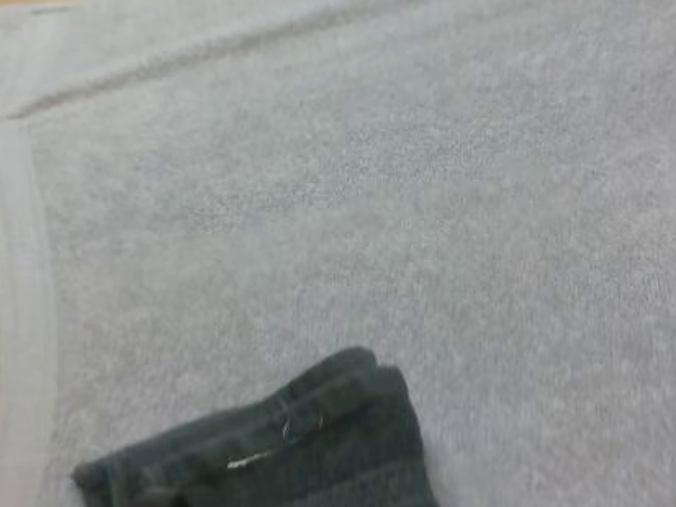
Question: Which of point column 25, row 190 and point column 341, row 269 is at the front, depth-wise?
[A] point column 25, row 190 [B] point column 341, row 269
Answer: B

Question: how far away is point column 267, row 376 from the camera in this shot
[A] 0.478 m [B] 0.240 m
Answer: A

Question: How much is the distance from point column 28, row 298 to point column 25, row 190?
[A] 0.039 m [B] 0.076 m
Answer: B

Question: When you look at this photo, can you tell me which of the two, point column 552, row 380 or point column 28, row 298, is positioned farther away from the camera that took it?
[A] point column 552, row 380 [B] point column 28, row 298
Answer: B

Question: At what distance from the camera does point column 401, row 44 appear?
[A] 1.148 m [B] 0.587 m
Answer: B

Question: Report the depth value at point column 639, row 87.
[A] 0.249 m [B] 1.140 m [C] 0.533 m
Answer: C

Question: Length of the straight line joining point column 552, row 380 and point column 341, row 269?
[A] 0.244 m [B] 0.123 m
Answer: B

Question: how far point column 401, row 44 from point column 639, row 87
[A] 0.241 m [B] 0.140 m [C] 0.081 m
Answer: B

